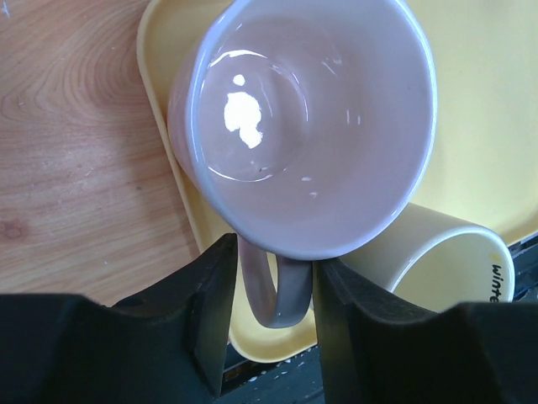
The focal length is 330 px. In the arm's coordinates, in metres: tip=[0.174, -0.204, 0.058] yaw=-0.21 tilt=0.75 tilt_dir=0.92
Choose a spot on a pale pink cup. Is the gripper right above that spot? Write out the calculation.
Pale pink cup: at (303, 105)
Going straight down, the gripper lands at: (272, 245)
Gap right in the picture ≈ 0.028 m
Gap up in the picture ≈ 0.065 m
Picture right, in the arm's axes = (cos(yaw), sin(yaw)) = (cos(-0.21), sin(-0.21)) = (0.978, -0.208)
Picture up, in the arm's axes = (-sin(yaw), cos(yaw)) = (0.208, 0.978)
Move = gap right × picture right + gap up × picture up = 0.028 × (0.978, -0.208) + 0.065 × (0.208, 0.978) = (0.041, 0.058) m
Goal = tip + move = (0.174, -0.204) + (0.041, 0.058) = (0.215, -0.146) m
Length of the move = √(0.041² + 0.058²) = 0.071 m
Lined up (within 0.02 m)? 0.071 ≥ 0.02, so no
